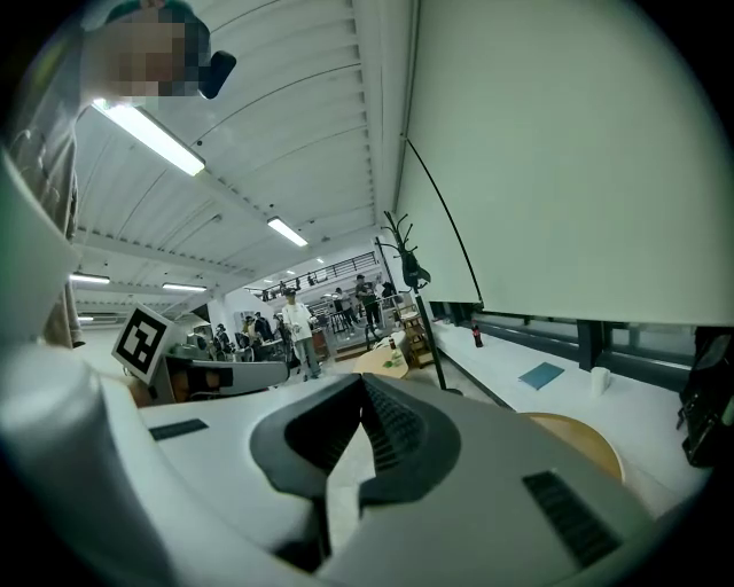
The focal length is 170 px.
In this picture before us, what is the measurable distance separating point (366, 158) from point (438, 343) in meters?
2.816

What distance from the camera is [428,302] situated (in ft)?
10.445

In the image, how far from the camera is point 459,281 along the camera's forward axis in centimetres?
161.6

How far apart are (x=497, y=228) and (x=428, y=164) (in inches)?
37.82

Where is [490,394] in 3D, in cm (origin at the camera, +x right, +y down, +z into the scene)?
(100.5, 82.7, 108.2)

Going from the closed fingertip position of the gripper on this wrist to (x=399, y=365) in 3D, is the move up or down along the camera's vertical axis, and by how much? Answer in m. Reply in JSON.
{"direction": "down", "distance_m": 0.590}

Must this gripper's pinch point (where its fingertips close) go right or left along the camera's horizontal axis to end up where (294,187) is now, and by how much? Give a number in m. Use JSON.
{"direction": "left", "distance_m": 1.001}

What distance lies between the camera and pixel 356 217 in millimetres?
3639

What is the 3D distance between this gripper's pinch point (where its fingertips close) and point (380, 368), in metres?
1.523

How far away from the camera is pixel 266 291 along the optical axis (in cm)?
461.5

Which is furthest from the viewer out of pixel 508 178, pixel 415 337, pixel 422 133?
pixel 415 337

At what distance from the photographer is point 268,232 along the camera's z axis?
9.979 feet

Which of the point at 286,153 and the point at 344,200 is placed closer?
the point at 286,153

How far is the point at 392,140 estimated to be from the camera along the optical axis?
157.5cm

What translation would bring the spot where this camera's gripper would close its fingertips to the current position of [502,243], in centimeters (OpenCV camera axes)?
(84.1, -34.0, 75.6)

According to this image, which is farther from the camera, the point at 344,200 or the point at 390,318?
the point at 390,318

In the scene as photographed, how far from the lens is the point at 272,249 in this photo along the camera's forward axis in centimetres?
374.5

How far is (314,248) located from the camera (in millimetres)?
4332

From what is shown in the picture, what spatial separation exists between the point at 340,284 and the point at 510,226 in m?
4.191

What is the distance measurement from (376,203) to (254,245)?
8.764 ft

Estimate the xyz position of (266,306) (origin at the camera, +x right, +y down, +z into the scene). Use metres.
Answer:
(-2.871, 0.455, 4.728)

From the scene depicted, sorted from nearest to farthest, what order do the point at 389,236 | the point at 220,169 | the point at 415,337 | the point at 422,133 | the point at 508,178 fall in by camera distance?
the point at 508,178
the point at 422,133
the point at 220,169
the point at 415,337
the point at 389,236

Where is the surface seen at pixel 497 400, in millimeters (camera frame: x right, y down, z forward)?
(994, 818, 981)

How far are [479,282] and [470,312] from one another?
99.8cm

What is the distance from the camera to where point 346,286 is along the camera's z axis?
468.5 cm

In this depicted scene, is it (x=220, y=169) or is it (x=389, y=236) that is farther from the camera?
(x=389, y=236)

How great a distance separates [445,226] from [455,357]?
140.3 cm
